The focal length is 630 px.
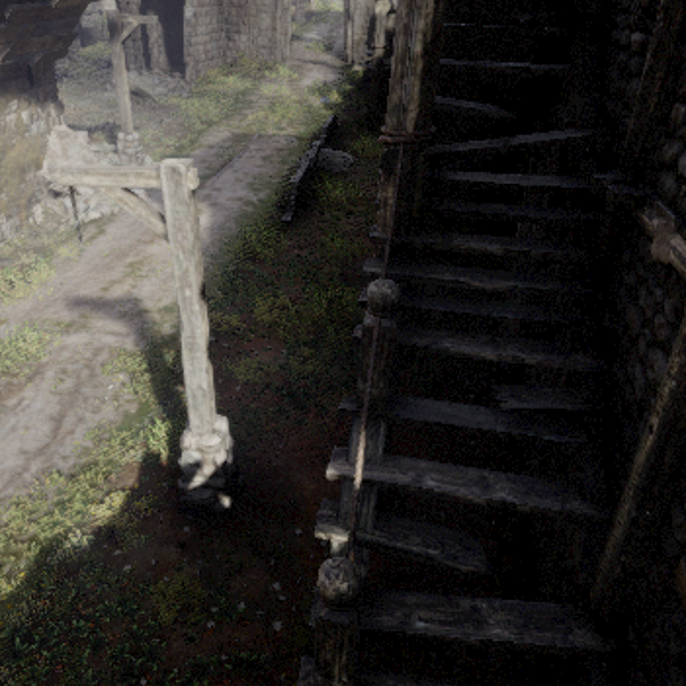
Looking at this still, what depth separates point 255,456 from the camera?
9841 mm

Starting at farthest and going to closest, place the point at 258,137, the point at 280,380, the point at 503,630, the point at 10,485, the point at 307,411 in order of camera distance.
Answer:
the point at 258,137 > the point at 280,380 > the point at 307,411 > the point at 10,485 > the point at 503,630

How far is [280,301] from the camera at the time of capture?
44.2ft

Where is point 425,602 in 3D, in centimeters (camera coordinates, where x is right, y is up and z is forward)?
(67, -209, 514)

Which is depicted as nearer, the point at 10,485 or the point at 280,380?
the point at 10,485

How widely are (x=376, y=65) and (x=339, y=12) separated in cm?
2812

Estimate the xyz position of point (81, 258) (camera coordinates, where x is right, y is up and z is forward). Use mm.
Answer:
(-6383, 2083, 15249)

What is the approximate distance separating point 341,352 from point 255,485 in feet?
12.4

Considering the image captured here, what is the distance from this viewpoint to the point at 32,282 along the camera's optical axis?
14.1m

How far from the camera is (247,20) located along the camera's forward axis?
3322cm

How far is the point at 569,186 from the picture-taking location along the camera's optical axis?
620cm

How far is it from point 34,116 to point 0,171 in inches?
92.3

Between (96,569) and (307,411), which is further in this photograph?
(307,411)

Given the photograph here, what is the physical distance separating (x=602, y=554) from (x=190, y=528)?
5724mm

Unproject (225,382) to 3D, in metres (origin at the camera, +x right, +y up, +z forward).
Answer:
(-2.14, -0.69, 11.45)

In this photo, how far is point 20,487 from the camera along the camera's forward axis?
29.1ft

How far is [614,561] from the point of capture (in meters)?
4.47

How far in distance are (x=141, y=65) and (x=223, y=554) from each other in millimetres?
29892

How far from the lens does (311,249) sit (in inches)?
630

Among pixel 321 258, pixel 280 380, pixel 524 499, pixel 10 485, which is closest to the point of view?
pixel 524 499

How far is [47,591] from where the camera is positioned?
7644mm

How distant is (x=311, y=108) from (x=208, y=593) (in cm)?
2326

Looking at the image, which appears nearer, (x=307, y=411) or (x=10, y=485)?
(x=10, y=485)
